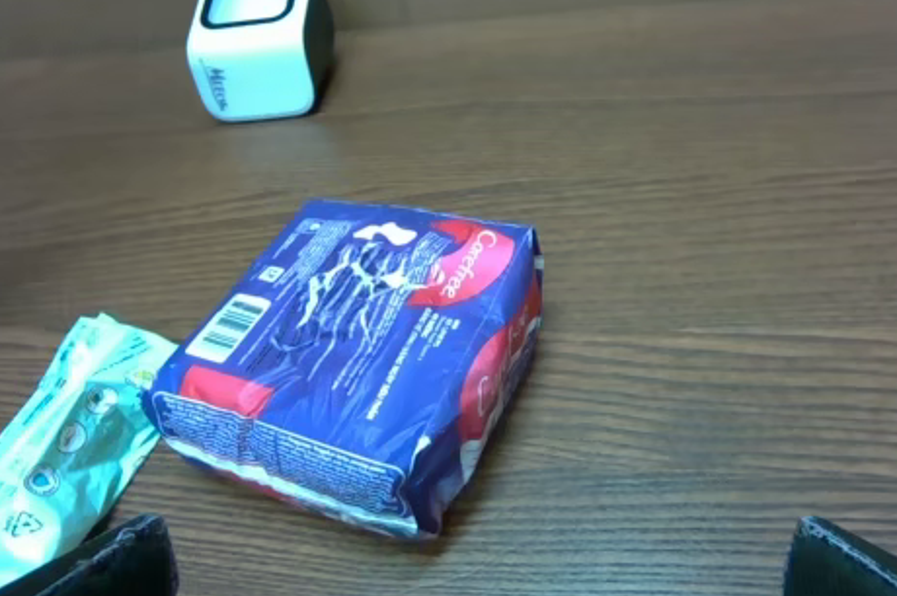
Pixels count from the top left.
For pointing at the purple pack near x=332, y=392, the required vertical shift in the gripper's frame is down.
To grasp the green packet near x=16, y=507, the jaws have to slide left.
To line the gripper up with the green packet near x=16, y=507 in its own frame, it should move 17.2 centimeters to the left and 9.1 centimeters down.
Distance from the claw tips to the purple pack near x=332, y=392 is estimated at 13.1 centimeters.
